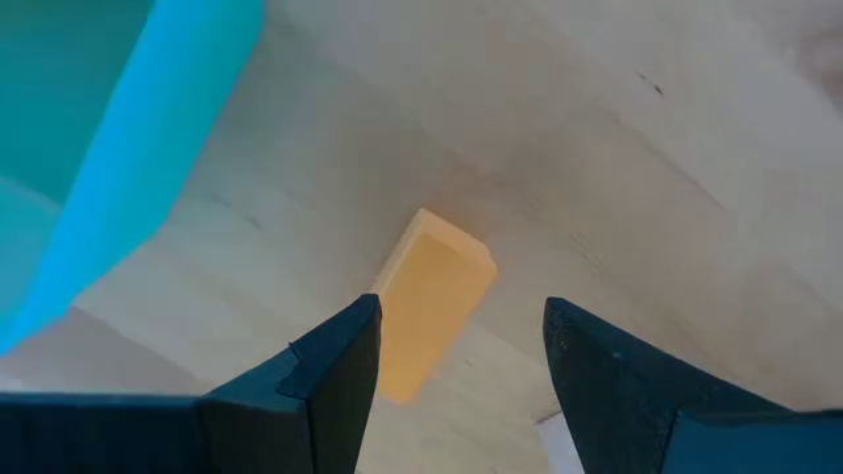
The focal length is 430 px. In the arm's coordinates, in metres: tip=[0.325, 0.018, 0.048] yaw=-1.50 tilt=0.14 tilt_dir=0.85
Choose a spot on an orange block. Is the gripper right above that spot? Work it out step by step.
Orange block: pixel (431, 298)
Where the gripper would land: (465, 274)
Offset right in the picture ≈ -0.012 m
Offset up in the picture ≈ -0.008 m
Picture right, in the arm's axes = (cos(yaw), sin(yaw)) = (cos(-1.50), sin(-1.50)) = (0.071, -0.997)
Picture up, in the arm's axes = (-sin(yaw), cos(yaw)) = (0.997, 0.071)
Move = offset right * picture right + offset up * picture up = -0.012 * (0.071, -0.997) + (-0.008) * (0.997, 0.071) = (-0.009, 0.011) m
New position = tip + move = (0.325, 0.018) + (-0.009, 0.011) = (0.316, 0.029) m
Distance to move = sqrt((-0.009)^2 + 0.011^2) = 0.014 m
Lined up (within 0.02 m)? 0.014 < 0.02, so yes
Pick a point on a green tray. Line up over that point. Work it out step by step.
Green tray: pixel (119, 158)
Where the gripper would land: (465, 274)
Offset right in the picture ≈ -0.085 m
Offset up in the picture ≈ 0.040 m
Picture right, in the arm's axes = (cos(yaw), sin(yaw)) = (cos(-1.50), sin(-1.50)) = (0.071, -0.997)
Picture up, in the arm's axes = (-sin(yaw), cos(yaw)) = (0.997, 0.071)
Move = offset right * picture right + offset up * picture up = -0.085 * (0.071, -0.997) + 0.040 * (0.997, 0.071) = (0.034, 0.088) m
New position = tip + move = (0.325, 0.018) + (0.034, 0.088) = (0.359, 0.106) m
Distance to move = sqrt(0.034^2 + 0.088^2) = 0.094 m
Lined up to begin with (within 0.02 m)? 0.094 >= 0.02, so no
